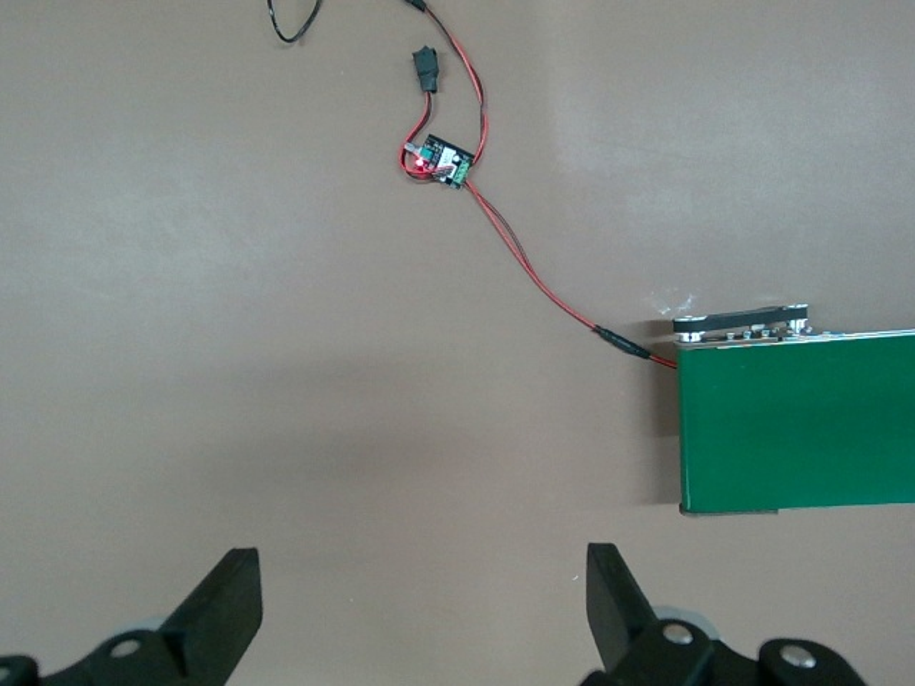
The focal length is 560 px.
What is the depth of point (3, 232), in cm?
58.7
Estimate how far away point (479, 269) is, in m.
0.545
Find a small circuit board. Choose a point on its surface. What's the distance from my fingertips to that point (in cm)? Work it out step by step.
Where the fingertips would meet: at (427, 558), depth: about 16.4 cm
Small circuit board: at (449, 163), depth: about 52.0 cm
Ahead = object depth - fingertip depth = 52.0 - 16.4 = 35.6 cm
Right of the fingertips: about -0.1 cm
Down from the fingertips: about -23.7 cm
Total distance = sqrt(ahead^2 + right^2 + down^2) = sqrt(35.6^2 + (-0.1)^2 + (-23.7)^2) = 42.8 cm
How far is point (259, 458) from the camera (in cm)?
60.2
